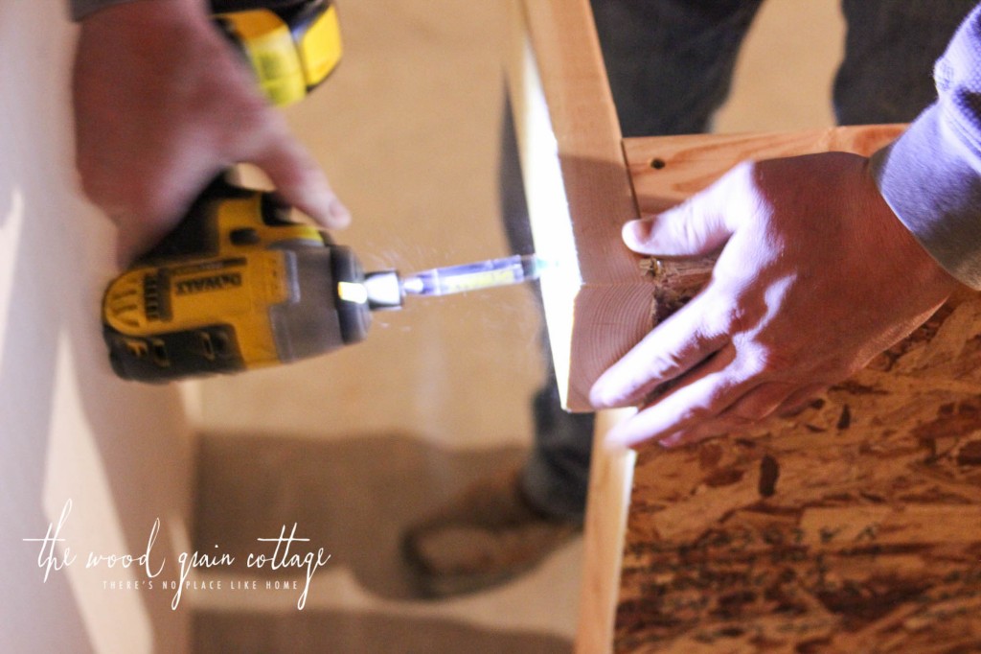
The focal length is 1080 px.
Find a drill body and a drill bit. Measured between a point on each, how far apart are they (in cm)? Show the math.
Drill body: pixel (232, 292), depth ≈ 50.9 cm
Drill bit: pixel (475, 276), depth ≈ 54.5 cm
Difference in the image plane ≈ 11.4 cm
Depth difference = 54.5 - 50.9 = 3.6 cm
Total distance = √(difference in the image plane² + depth difference²) = √(11.4² + 3.6²) = 12.0 cm
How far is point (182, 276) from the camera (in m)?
0.515
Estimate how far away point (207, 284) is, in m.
0.510
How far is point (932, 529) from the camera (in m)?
0.573
